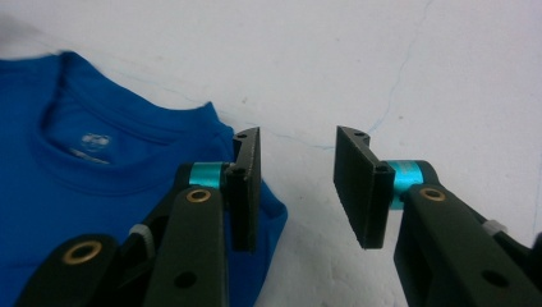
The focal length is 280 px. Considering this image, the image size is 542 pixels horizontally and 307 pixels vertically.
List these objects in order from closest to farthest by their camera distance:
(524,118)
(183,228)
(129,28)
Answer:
(183,228) → (524,118) → (129,28)

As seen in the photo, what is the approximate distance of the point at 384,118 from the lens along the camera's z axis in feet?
0.484

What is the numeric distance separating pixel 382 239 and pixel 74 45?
25.0cm

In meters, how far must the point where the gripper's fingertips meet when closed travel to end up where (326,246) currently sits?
0.038

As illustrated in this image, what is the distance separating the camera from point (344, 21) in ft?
0.621

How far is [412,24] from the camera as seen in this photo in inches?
7.08

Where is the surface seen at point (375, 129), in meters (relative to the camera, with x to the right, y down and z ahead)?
(0.054, -0.012, 0.145)

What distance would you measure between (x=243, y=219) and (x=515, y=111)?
151 mm

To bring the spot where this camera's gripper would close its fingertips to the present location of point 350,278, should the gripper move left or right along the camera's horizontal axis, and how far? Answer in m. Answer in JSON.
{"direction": "right", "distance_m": 0.024}

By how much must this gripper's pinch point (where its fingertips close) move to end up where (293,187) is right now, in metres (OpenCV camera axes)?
(0.002, 0.010, 0.022)

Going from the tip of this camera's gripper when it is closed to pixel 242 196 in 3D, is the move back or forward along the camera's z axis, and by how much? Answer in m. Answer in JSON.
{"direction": "back", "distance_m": 0.036}

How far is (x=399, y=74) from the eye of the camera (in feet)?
0.527

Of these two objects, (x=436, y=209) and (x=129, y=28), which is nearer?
(x=436, y=209)

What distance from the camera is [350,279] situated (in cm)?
11.2

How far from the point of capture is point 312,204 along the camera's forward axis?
0.424 feet

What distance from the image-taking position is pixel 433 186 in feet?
0.236

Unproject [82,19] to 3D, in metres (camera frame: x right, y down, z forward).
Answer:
(-0.156, -0.110, 0.228)

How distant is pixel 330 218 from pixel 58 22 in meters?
0.269

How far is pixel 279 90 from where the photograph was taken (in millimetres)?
165

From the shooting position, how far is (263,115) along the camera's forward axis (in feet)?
0.517

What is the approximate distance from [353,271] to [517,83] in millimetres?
135

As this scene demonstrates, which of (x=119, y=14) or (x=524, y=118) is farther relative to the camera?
(x=119, y=14)

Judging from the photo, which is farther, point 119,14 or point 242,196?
point 119,14

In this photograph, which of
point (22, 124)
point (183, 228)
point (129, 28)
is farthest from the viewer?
point (129, 28)

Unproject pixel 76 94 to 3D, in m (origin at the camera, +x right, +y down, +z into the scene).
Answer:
(-0.126, -0.038, 0.178)

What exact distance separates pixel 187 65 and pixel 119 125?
5.9cm
